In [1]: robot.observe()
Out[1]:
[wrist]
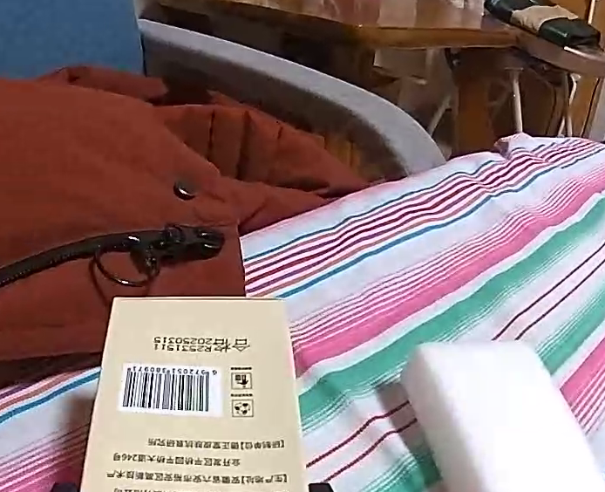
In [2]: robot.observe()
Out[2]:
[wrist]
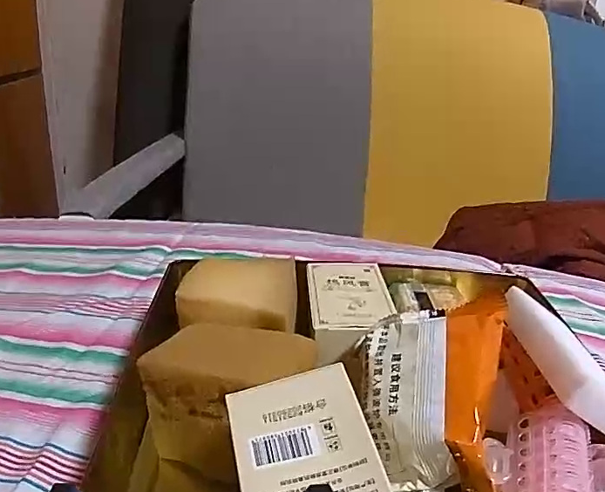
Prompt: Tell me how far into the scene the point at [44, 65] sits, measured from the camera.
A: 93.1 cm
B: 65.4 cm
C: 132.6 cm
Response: C

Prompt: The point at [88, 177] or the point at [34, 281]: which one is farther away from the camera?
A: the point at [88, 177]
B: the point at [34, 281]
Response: A

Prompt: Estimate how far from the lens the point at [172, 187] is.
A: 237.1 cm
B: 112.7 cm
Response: B

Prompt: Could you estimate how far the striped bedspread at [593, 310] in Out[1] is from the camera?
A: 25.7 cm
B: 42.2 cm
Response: A

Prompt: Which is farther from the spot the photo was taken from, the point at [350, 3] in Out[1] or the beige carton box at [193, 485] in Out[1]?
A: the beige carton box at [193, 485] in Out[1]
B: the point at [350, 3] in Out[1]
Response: B

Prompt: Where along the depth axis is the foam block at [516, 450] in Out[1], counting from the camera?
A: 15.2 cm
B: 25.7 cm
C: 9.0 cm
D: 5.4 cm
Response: A

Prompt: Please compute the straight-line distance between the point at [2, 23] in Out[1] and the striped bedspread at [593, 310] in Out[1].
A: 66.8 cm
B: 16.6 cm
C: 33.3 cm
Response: A

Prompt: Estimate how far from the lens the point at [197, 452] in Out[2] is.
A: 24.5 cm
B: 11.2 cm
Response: A

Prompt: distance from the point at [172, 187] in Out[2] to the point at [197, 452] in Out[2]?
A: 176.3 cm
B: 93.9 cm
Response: B

